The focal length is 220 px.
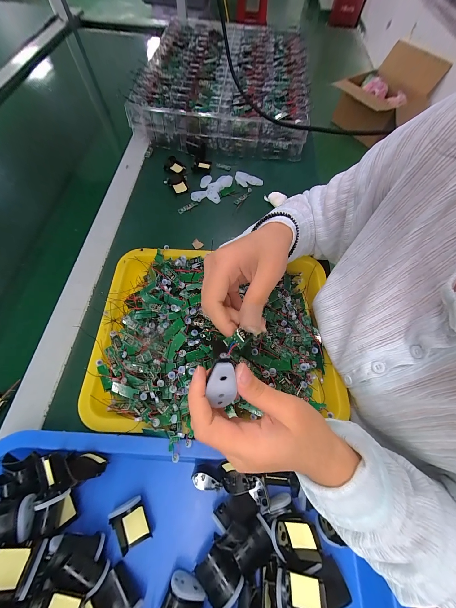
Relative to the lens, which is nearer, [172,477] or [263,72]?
[172,477]

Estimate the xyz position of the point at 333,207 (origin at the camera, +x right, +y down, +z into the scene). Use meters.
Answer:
(0.134, -0.123, 0.276)

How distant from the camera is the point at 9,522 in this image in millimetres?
209

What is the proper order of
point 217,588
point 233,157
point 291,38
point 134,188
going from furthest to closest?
1. point 291,38
2. point 233,157
3. point 134,188
4. point 217,588

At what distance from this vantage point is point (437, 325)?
0.181m

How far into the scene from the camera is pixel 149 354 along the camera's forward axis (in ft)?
0.876

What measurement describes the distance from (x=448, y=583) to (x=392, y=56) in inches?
107.16

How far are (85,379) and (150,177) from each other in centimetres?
42.3

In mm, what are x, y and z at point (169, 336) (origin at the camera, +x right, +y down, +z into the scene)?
(-71, 40, 263)

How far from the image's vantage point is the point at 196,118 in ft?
1.545

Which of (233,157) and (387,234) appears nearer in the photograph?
(387,234)

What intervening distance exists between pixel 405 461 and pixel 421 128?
30.2 cm

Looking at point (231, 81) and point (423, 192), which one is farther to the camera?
point (231, 81)

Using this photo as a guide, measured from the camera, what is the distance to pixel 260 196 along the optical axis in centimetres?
46.1

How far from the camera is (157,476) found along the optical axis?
10.38 inches

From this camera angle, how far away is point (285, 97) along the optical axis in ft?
1.709

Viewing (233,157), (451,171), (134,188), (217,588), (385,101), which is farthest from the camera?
(385,101)

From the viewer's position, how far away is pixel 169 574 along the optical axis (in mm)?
226

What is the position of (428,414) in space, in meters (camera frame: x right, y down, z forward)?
(0.179, 0.099, 0.194)

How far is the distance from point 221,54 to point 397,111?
1.674m

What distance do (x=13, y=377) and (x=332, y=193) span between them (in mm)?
517

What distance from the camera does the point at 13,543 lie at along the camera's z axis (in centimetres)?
20.4

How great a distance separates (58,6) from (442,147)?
1274mm
